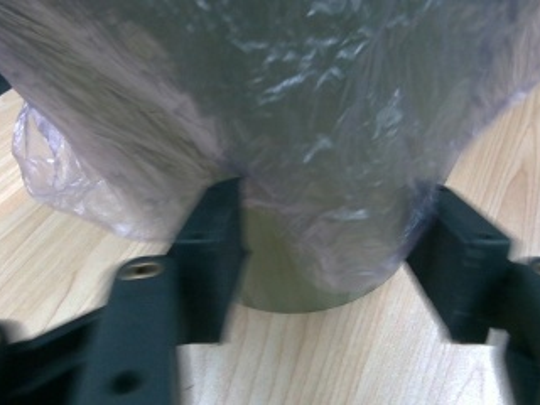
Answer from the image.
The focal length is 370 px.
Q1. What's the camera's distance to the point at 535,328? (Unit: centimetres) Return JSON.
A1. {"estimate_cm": 6.0}

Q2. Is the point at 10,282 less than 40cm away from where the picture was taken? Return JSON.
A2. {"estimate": true}

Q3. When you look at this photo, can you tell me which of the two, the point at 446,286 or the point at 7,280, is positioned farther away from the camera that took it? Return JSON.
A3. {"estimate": "point at 7,280"}

